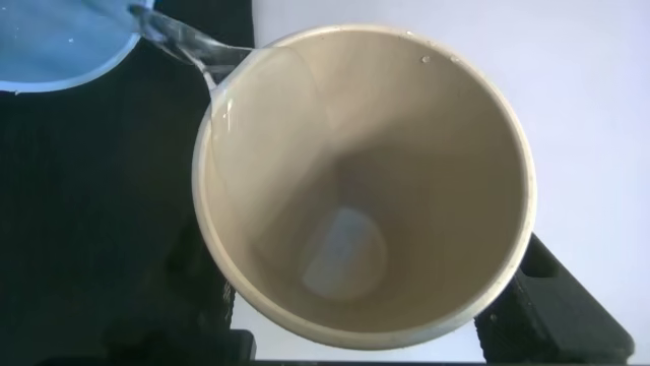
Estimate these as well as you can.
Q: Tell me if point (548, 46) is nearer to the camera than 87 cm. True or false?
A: True.
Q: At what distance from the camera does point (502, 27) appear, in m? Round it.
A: Maybe 0.36 m.
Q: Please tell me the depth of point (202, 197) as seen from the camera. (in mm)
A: 69 mm.
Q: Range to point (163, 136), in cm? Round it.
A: Point (163, 136) sits about 25 cm away.
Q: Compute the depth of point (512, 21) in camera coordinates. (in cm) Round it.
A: 36 cm.
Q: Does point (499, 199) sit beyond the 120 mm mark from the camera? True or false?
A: False.
